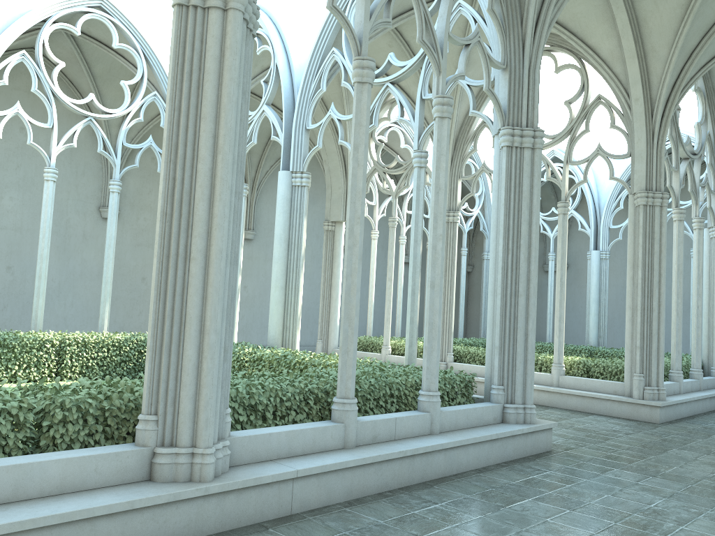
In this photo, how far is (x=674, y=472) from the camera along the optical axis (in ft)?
23.1

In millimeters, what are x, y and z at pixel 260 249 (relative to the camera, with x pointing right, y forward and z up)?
(-3242, 20612, 616)

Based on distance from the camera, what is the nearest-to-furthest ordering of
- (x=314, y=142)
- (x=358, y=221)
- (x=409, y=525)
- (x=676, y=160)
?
1. (x=409, y=525)
2. (x=358, y=221)
3. (x=676, y=160)
4. (x=314, y=142)

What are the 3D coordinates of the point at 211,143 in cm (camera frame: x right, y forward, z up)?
(-108, 457, 92)

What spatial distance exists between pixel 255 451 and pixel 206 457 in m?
0.67

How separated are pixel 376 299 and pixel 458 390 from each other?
1696 centimetres

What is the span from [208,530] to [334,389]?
223 centimetres

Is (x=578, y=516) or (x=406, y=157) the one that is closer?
(x=578, y=516)

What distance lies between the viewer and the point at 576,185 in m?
12.4

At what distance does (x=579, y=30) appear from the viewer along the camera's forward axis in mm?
11458

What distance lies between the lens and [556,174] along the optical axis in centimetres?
1273

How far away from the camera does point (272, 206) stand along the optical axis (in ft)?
68.9

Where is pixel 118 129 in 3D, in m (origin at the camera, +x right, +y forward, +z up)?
(-6.48, 16.78, 3.76)

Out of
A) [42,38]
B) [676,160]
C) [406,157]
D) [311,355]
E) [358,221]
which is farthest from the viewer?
[406,157]

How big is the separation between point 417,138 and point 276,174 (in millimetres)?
12515

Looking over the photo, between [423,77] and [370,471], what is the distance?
6049 millimetres

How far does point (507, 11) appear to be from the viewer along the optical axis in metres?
7.96

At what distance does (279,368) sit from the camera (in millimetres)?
9413

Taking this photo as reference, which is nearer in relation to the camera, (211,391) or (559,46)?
(211,391)

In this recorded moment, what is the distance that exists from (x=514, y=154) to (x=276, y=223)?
4772mm

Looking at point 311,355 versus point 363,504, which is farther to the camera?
point 311,355

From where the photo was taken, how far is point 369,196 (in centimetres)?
2441

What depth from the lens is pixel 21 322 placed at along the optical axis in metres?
15.4
